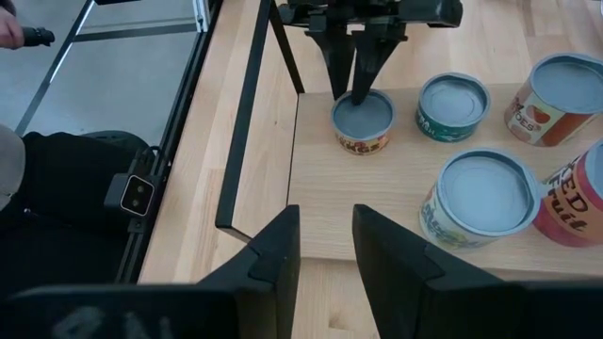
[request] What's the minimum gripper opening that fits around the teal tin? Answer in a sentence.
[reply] The teal tin is roughly 6.4 centimeters across.
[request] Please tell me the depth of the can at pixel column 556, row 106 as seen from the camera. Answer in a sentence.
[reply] Looking through the camera, the can at pixel column 556, row 106 is about 25.2 centimeters away.
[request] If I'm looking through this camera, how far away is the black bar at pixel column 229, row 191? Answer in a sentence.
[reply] In camera coordinates, the black bar at pixel column 229, row 191 has a depth of 19.0 centimeters.
